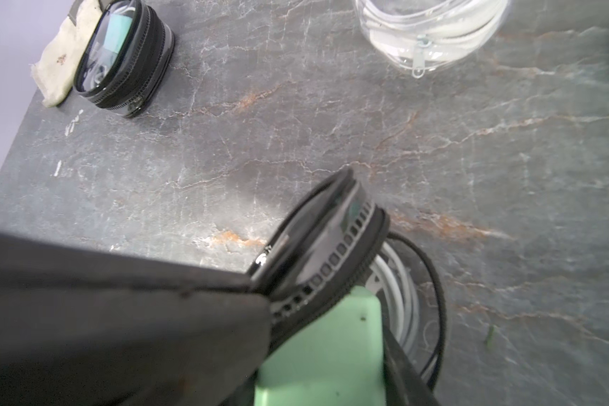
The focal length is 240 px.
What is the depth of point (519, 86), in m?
0.12
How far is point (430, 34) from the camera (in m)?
0.12
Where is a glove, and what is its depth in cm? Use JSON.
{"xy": [58, 66], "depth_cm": 33.1}
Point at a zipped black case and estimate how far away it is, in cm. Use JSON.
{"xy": [122, 59], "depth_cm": 20.8}
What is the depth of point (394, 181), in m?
0.13
